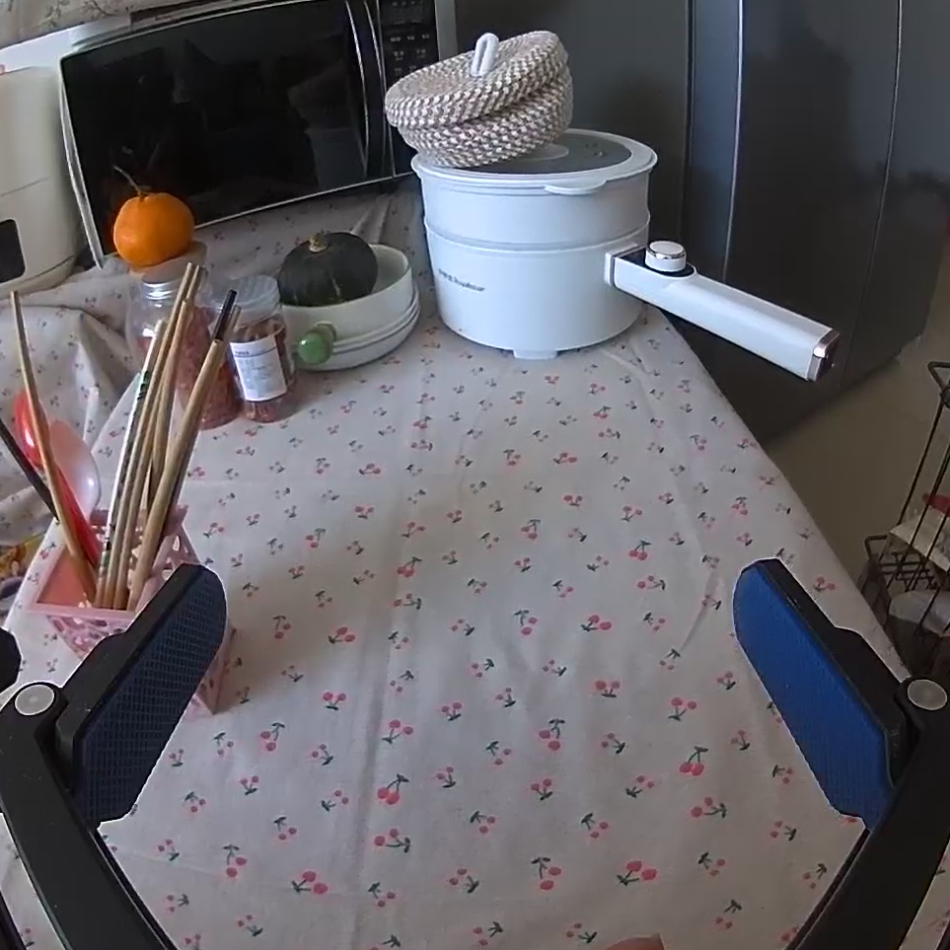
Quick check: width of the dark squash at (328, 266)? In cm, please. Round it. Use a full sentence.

The real width of the dark squash at (328, 266) is roughly 10 centimeters.

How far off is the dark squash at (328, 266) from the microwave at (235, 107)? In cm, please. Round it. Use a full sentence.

The distance separating the microwave at (235, 107) and the dark squash at (328, 266) is roughly 24 centimeters.

